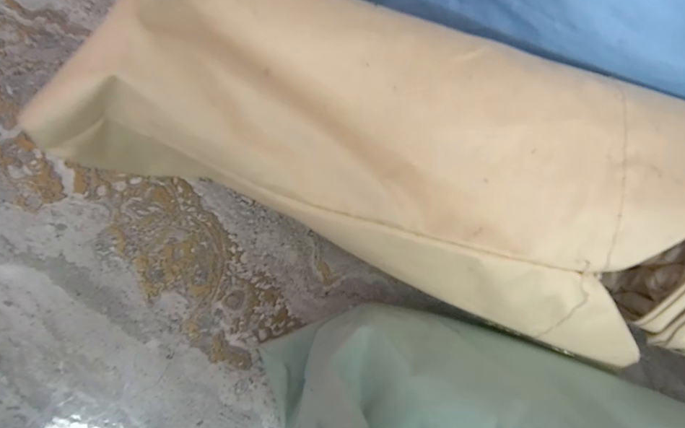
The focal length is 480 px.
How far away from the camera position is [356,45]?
108mm

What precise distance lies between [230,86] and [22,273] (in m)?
0.085

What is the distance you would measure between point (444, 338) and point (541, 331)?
3.1cm

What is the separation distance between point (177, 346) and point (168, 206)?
0.038 meters

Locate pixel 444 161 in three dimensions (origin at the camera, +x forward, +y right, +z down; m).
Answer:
(0.113, 0.024, -0.012)

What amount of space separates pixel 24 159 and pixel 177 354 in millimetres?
65

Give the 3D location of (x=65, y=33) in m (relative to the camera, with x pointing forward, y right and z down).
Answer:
(0.140, -0.076, -0.047)

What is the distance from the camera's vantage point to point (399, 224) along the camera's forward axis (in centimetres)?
11.0

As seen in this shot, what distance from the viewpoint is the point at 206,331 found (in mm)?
145

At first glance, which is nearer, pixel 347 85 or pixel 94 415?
pixel 347 85

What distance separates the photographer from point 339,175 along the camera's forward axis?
105mm

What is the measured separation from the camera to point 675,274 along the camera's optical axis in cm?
13.2

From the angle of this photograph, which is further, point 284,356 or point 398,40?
point 284,356

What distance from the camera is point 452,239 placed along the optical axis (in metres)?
0.113

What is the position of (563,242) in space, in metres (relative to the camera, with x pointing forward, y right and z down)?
(0.116, 0.055, 0.006)

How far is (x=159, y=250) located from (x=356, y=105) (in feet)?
0.240

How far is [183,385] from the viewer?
0.472ft

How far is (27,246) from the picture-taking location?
5.43 inches

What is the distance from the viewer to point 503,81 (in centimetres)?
11.4

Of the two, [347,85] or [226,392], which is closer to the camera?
[347,85]

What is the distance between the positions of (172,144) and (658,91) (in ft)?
0.410
